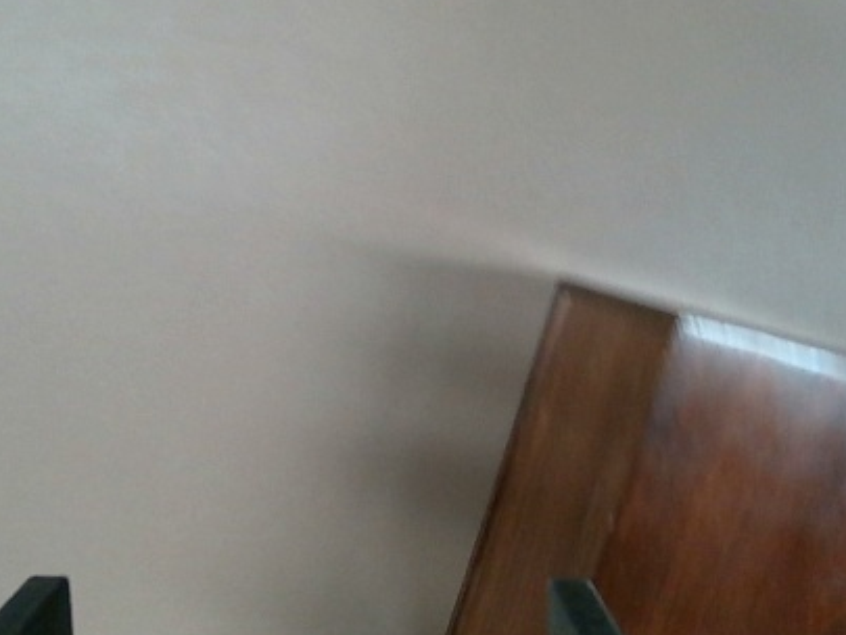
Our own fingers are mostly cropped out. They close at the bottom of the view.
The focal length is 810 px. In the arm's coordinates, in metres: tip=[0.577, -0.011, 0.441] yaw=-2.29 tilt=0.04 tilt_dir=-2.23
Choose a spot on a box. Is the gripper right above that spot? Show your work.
Box: pixel (771, 537)
Where the gripper would land: (321, 348)
Error right in the image ≈ 0.234 m
Error up in the image ≈ -0.078 m
Image right, in the arm's axes = (cos(yaw), sin(yaw)) = (cos(-2.29), sin(-2.29)) = (-0.659, -0.752)
Image up, in the arm's axes = (-sin(yaw), cos(yaw)) = (0.752, -0.659)
Move = error right × image right + error up × image up = 0.234 × (-0.659, -0.752) + (-0.078) × (0.752, -0.659) = (-0.213, -0.125) m
Target = tip + move = (0.577, -0.011) + (-0.213, -0.125) = (0.364, -0.136) m
Length of the move = √((-0.213)² + (-0.125)²) = 0.247 m
Lined up (within 0.02 m)? 0.247 ≥ 0.02, so no
